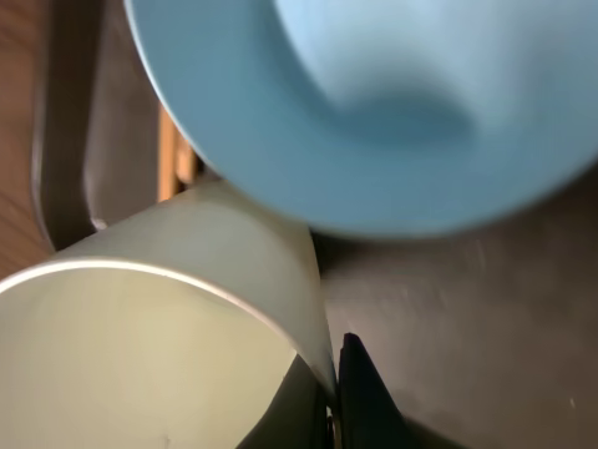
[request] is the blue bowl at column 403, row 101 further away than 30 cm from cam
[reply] No
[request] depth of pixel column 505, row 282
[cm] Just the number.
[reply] 12.9
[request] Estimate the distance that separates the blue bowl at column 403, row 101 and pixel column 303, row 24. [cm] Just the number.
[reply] 4.1
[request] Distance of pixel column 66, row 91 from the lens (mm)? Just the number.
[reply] 162
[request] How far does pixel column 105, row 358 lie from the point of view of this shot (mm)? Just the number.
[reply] 105
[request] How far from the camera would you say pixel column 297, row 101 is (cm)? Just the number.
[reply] 13.3
